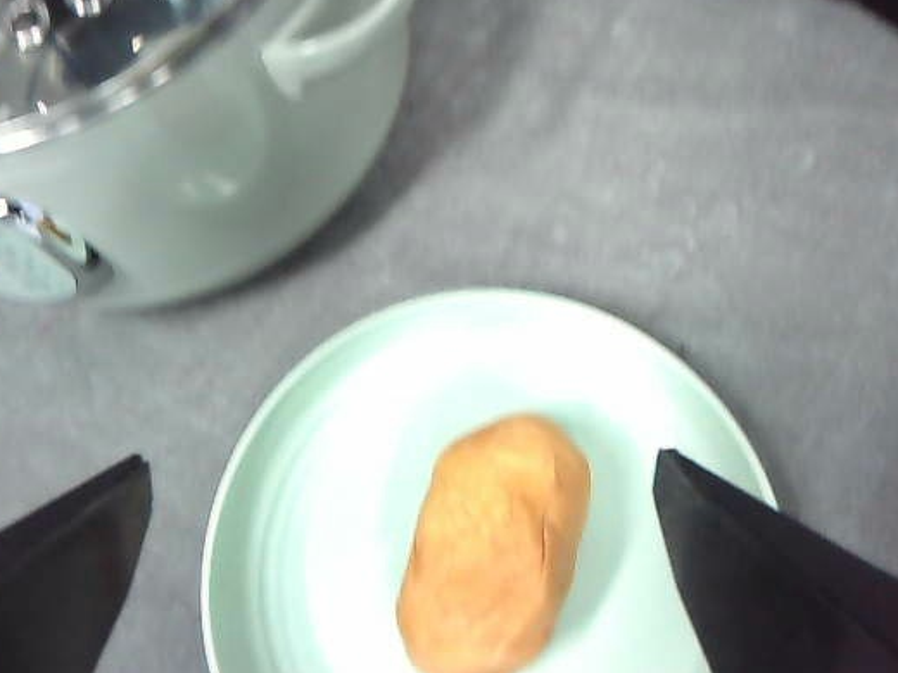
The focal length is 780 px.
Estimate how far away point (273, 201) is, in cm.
31.0
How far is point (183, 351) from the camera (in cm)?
35.9
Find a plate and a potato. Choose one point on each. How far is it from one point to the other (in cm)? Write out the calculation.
Plate: pixel (322, 492), depth ~ 31.0 cm
Potato: pixel (505, 508), depth ~ 24.1 cm
Offset across the image ~ 6.5 cm
Depth offset = 31.0 - 24.1 = 6.9 cm
Straight-line distance = sqrt(offset across the image**2 + depth offset**2) = sqrt(6.5**2 + 6.9**2) = 9.5 cm
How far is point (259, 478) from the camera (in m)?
0.306
